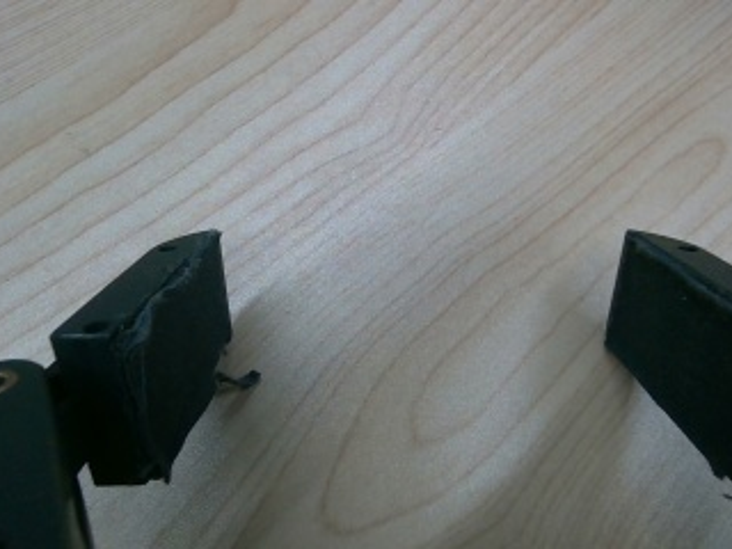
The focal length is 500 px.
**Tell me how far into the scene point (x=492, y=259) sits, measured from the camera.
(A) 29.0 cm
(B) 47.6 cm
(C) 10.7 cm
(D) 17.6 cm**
C

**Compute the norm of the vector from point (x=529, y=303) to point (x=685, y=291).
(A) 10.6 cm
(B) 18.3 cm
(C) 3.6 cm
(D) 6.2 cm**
C

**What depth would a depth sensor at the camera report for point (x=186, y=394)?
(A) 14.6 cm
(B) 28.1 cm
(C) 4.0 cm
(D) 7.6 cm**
D

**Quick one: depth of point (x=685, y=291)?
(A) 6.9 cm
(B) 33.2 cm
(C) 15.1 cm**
A

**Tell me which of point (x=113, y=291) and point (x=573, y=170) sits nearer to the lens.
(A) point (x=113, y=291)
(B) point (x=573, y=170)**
A

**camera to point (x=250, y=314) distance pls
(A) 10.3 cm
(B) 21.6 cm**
A

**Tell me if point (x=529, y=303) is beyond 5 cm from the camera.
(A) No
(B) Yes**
B

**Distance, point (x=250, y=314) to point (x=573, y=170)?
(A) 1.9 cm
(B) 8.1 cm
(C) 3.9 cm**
B

